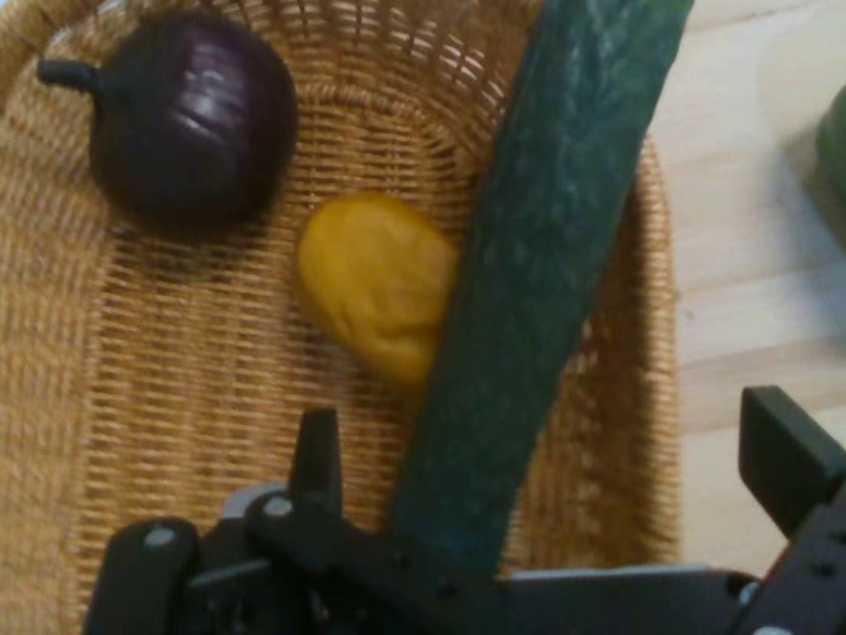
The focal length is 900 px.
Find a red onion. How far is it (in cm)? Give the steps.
Location: (189, 117)
Edge pixels: (141, 21), (226, 228)
Apparent size = sqrt((226 - 141)**2 + (228 - 21)**2) = 224 px
Actual size ~ 7.7 cm
Distance = focal length * actual size / apparent size = 900 * 7.7 / 224 = 30.9 cm
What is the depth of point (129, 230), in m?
0.365
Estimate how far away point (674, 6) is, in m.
0.235
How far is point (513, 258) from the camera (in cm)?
24.1
